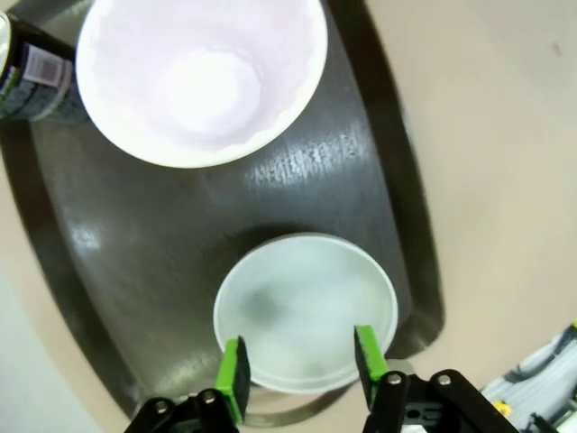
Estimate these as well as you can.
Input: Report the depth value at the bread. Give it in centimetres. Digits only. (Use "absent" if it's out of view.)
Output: absent
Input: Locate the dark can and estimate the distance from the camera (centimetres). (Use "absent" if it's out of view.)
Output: 27,68, 10.0 centimetres
